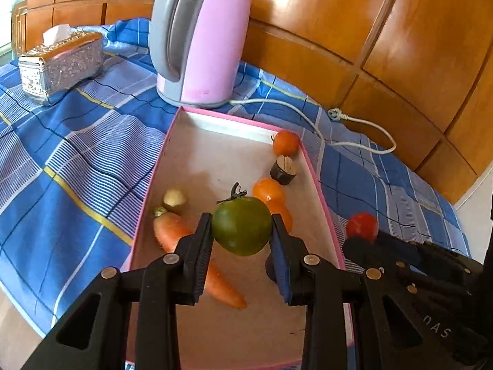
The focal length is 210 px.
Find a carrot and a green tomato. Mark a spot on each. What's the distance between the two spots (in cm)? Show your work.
Carrot: at (169, 225), depth: about 15.4 cm
Green tomato: at (241, 222), depth: about 9.9 cm
Offset across the image: about 6.0 cm
Depth offset = 15.4 - 9.9 = 5.5 cm
Straight-line distance = sqrt(offset across the image^2 + depth offset^2) = sqrt(6.0^2 + 5.5^2) = 8.1 cm
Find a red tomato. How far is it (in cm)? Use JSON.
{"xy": [362, 225], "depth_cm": 13.4}
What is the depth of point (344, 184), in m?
0.324
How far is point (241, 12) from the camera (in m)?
0.254
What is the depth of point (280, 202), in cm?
21.1
